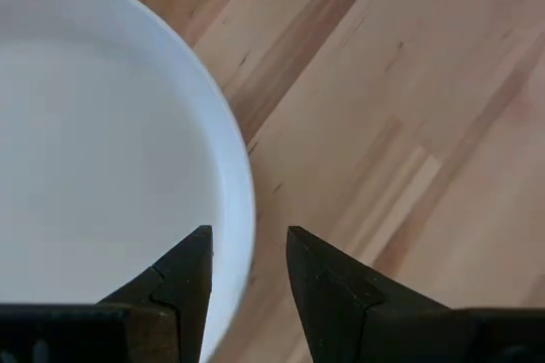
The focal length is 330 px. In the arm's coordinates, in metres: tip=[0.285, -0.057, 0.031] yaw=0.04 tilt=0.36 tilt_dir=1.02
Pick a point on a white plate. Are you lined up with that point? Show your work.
White plate: at (50, 151)
Spot straight below the gripper: (236, 227)
Error right in the image ≈ -0.074 m
Error up in the image ≈ 0.031 m
Image right, in the arm's axes = (cos(yaw), sin(yaw)) = (cos(0.04), sin(0.04)) = (0.999, 0.040)
Image up, in the arm's axes = (-sin(yaw), cos(yaw)) = (-0.040, 0.999)
Move = error right × image right + error up × image up = -0.074 × (0.999, 0.040) + 0.031 × (-0.040, 0.999) = (-0.075, 0.028) m
Target = tip + move = (0.285, -0.057) + (-0.075, 0.028) = (0.210, -0.029) m
Distance to move = √((-0.075)² + 0.028²) = 0.080 m
Lined up (within 0.02 m)? 0.080 ≥ 0.02, so no
